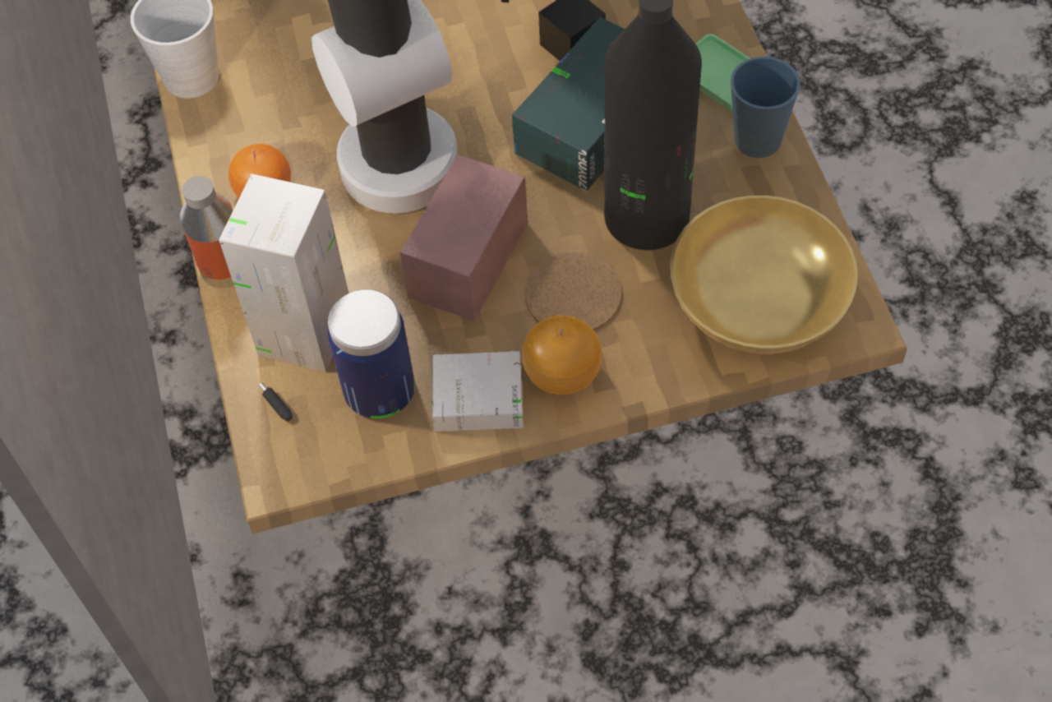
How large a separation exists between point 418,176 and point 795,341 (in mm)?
419

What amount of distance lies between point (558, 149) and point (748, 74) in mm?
211

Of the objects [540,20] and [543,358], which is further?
[540,20]

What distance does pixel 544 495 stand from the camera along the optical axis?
7.489ft

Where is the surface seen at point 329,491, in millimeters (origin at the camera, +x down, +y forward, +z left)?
(131, 1512, 184)

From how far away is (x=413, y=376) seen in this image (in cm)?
155.3

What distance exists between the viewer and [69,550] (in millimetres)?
1435

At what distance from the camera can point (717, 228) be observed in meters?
1.619

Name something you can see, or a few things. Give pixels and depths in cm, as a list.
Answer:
- jar [371,353]: 145.4 cm
- cup [185,57]: 171.2 cm

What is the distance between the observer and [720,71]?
5.790 ft

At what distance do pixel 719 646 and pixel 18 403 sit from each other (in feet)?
3.613

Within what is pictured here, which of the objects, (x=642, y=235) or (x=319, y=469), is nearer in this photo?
(x=319, y=469)

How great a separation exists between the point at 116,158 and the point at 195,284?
28.7 cm

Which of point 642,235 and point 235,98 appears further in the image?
point 235,98

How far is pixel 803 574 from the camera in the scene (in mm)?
2203

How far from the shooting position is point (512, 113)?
1748 mm

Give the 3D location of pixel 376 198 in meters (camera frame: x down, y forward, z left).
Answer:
(-0.156, 1.661, 0.153)

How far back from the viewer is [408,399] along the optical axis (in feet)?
5.079
